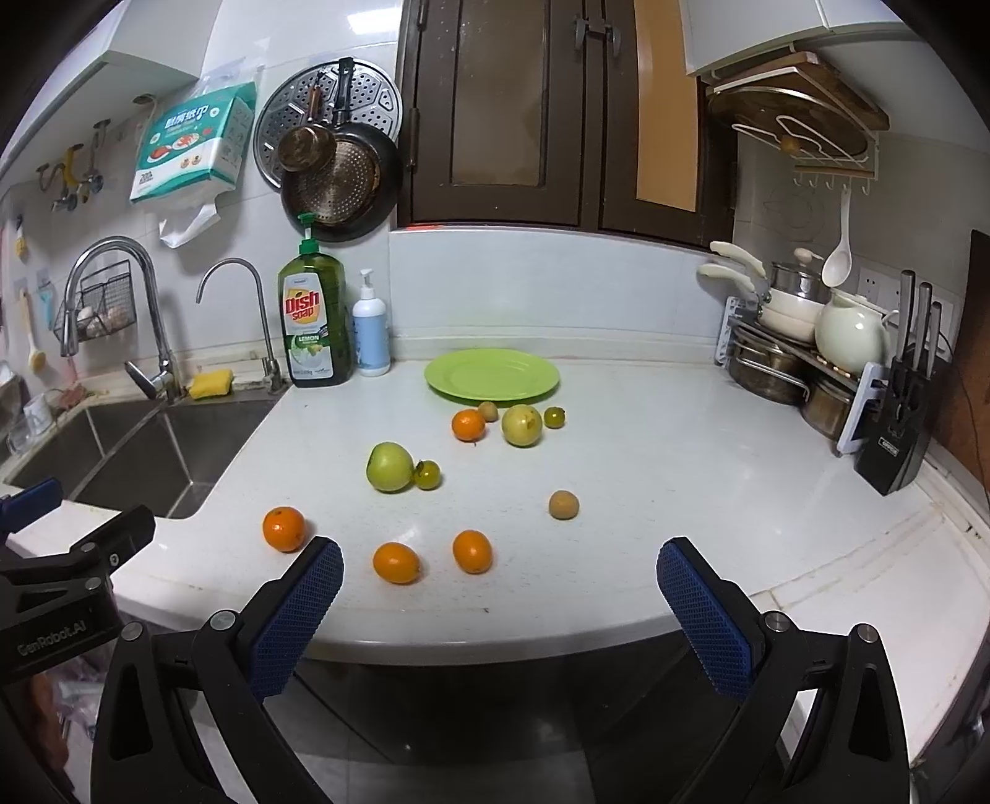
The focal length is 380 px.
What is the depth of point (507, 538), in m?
0.331
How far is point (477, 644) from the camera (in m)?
0.238
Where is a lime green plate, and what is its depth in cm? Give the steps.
Position in the image: (496, 375)
Edge pixels: (424, 375), (559, 375)
Span in pixels = 559 − 424 = 135 px
Physical span ≈ 21.9 cm
Depth = focal length × physical span ÷ span in pixels = 380 × 21.9 ÷ 135 = 61.6 cm
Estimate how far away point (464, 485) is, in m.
0.395
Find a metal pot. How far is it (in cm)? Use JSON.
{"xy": [761, 367], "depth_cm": 60.9}
